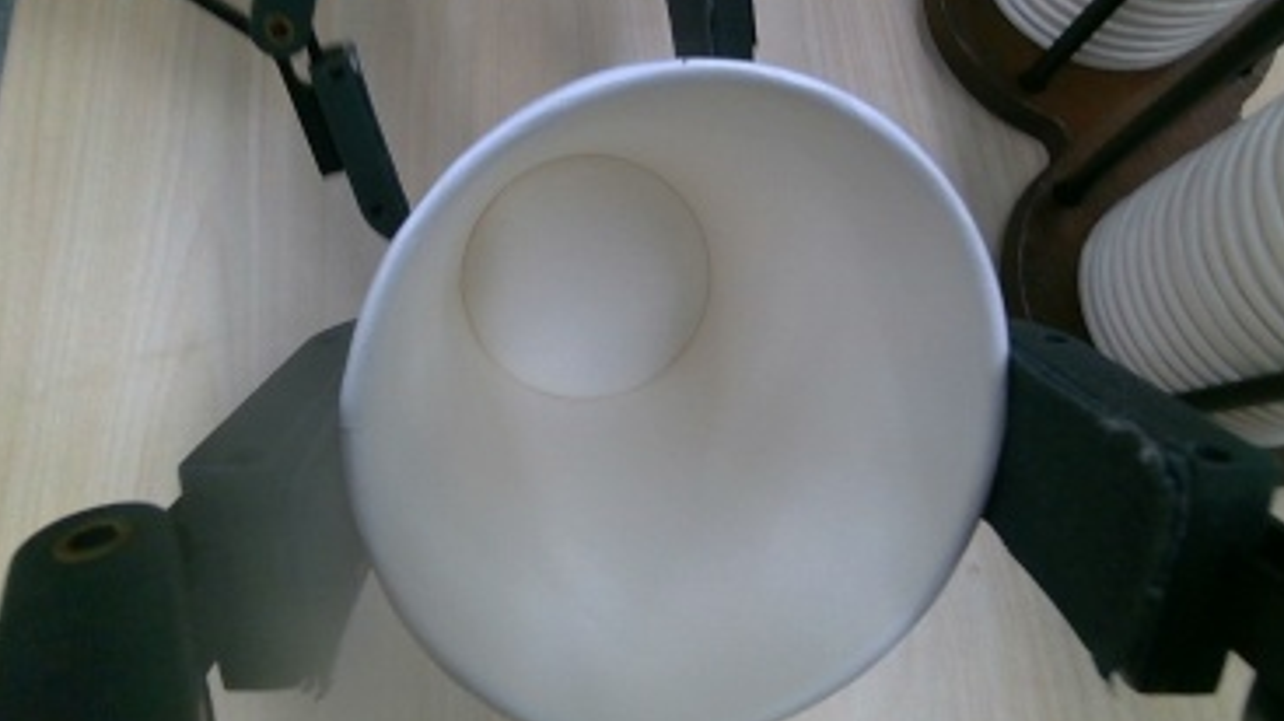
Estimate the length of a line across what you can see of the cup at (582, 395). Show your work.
Actual size ≈ 7.0 cm
Endpoints: (341, 395), (1002, 395)
Size in the image = 1002 − 341 = 661 px
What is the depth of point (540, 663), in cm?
8.3
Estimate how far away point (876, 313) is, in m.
0.097
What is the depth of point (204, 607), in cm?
6.6
